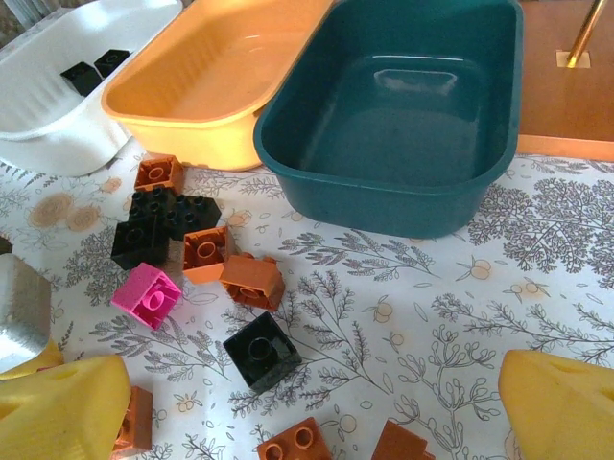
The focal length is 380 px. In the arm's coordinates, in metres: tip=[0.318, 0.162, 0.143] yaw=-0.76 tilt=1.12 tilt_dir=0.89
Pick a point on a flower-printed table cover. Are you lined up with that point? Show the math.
Flower-printed table cover: at (537, 249)
Spot straight below the gripper: (353, 450)
Error right in the image ≈ 0.129 m
Error up in the image ≈ 0.109 m
Image right, in the arm's axes = (cos(yaw), sin(yaw)) = (cos(-0.76), sin(-0.76)) = (0.725, -0.689)
Image up, in the arm's axes = (-sin(yaw), cos(yaw)) = (0.689, 0.725)
Move = error right × image right + error up × image up = 0.129 × (0.725, -0.689) + 0.109 × (0.689, 0.725) = (0.169, -0.010) m
New position = tip + move = (0.318, 0.162) + (0.169, -0.010) = (0.487, 0.152) m
Distance to move = √(0.169² + (-0.010)²) = 0.169 m
Lined up (within 0.02 m)? 0.169 ≥ 0.02, so no
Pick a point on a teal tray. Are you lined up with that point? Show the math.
Teal tray: at (384, 206)
Spot straight below the gripper: (353, 450)
Error right in the image ≈ 0.031 m
Error up in the image ≈ 0.121 m
Image right, in the arm's axes = (cos(yaw), sin(yaw)) = (cos(-0.76), sin(-0.76)) = (0.725, -0.689)
Image up, in the arm's axes = (-sin(yaw), cos(yaw)) = (0.689, 0.725)
Move = error right × image right + error up × image up = 0.031 × (0.725, -0.689) + 0.121 × (0.689, 0.725) = (0.106, 0.066) m
New position = tip + move = (0.318, 0.162) + (0.106, 0.066) = (0.424, 0.228) m
Distance to move = √(0.106² + 0.066²) = 0.125 m
Lined up (within 0.02 m)? 0.125 ≥ 0.02, so no
